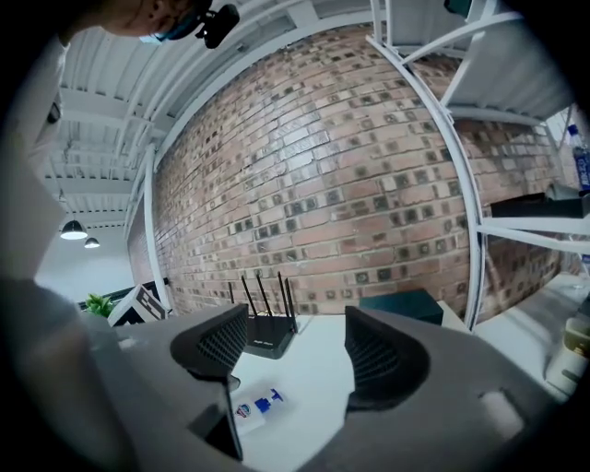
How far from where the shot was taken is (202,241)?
31.89 inches

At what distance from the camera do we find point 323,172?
486 mm

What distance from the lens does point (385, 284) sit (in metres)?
0.431

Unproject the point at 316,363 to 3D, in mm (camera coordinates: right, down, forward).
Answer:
(55, 340, 296)

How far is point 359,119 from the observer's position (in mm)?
408

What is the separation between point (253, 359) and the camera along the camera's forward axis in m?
0.344

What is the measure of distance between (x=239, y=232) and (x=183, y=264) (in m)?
0.745

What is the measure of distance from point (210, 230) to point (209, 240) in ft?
0.192

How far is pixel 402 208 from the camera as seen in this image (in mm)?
393

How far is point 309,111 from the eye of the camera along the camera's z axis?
18.81 inches

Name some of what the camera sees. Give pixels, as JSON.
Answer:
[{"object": "bottle", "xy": [251, 408]}]

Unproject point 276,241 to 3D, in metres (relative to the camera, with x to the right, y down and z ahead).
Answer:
(-0.085, 0.022, 0.587)

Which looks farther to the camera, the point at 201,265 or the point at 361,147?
the point at 201,265

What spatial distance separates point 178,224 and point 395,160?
4.703 ft

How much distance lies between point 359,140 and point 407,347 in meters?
0.580

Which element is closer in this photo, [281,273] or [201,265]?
[281,273]

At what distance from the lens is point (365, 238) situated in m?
0.450

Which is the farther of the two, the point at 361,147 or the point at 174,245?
the point at 174,245
